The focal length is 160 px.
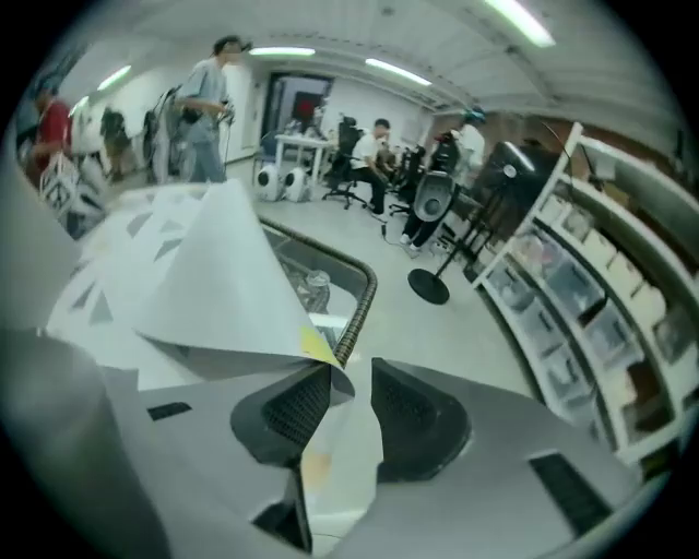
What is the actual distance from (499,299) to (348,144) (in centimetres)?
253.4

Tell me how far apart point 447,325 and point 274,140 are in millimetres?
3232

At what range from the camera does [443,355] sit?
901mm

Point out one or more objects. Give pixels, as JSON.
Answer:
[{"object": "clear bottle", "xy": [317, 284]}, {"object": "tablecloth", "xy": [208, 273]}]

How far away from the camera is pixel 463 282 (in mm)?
1591

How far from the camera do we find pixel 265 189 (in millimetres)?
1677

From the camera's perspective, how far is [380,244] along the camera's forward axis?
1.695 meters

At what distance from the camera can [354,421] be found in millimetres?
561

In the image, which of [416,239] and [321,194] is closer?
[416,239]

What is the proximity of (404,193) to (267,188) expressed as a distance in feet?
6.340

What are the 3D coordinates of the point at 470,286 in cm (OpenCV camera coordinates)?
(131.8, 7.8, 156.8)

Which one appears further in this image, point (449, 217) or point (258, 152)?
point (258, 152)

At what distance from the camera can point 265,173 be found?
158.6 cm

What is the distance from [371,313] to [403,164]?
11.651 feet

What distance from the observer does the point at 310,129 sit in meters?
2.297

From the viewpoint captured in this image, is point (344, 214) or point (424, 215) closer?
point (424, 215)

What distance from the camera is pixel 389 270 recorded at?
4.596 feet

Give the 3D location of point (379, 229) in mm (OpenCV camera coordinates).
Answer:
(367, -606, 1950)
